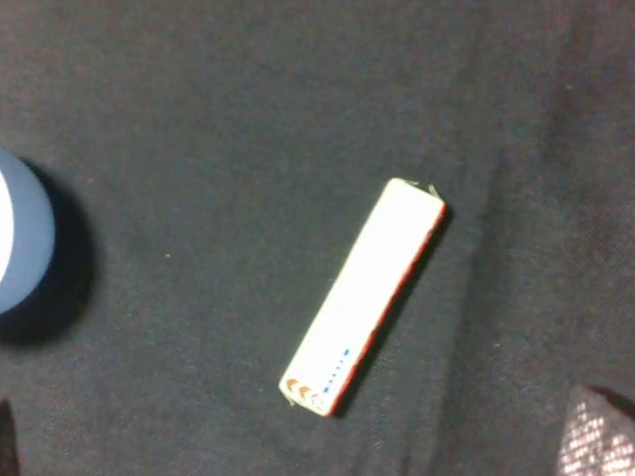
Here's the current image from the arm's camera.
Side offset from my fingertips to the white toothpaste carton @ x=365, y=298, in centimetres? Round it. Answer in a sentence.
Measured left/right from the fingertips, the white toothpaste carton @ x=365, y=298 sits 6 cm right.
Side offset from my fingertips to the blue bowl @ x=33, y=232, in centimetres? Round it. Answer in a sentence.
Measured left/right from the fingertips, the blue bowl @ x=33, y=232 sits 12 cm left.
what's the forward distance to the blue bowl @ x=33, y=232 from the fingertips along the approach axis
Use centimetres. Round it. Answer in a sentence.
Only counting the approach direction, the blue bowl @ x=33, y=232 is forward of the fingertip plane by 28 cm.
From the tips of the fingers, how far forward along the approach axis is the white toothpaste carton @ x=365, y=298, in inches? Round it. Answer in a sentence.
The axial distance from the jaws to the white toothpaste carton @ x=365, y=298 is 9 in.
